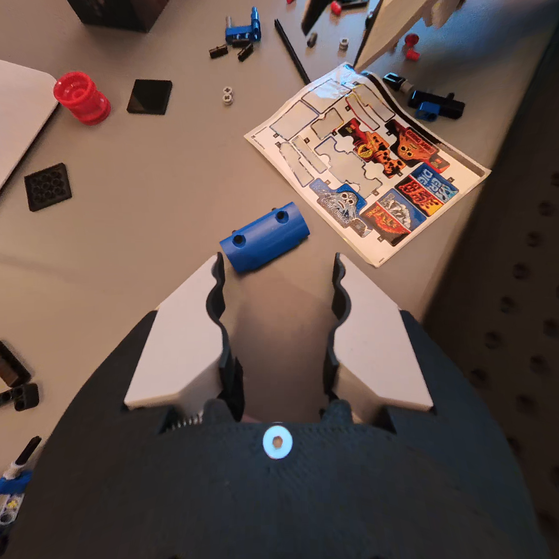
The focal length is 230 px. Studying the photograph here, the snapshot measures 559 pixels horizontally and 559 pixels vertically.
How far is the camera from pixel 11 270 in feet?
0.566

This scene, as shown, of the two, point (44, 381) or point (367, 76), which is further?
point (367, 76)

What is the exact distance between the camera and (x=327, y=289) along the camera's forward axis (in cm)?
15.6

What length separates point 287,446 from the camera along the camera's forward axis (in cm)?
4.9

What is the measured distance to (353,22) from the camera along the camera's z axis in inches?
7.98

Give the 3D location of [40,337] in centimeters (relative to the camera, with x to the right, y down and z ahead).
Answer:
(-16.3, 4.0, 16.0)

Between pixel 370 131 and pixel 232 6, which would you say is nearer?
pixel 370 131

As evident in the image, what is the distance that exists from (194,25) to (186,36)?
0.048 feet

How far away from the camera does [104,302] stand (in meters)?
0.163

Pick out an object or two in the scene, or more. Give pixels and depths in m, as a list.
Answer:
- grey worktop (151, 169): 0.184 m
- blue panel (264, 237): 0.150 m

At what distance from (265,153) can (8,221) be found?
0.206 m

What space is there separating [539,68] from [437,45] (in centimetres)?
7.7

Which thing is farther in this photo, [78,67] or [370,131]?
[78,67]

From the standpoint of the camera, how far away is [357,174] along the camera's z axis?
17.2 centimetres

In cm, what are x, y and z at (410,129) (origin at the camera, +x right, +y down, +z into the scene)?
(9.8, -11.3, 17.7)

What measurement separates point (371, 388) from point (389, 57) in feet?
0.840

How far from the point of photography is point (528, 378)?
0.391 feet

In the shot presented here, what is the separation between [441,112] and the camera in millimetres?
176
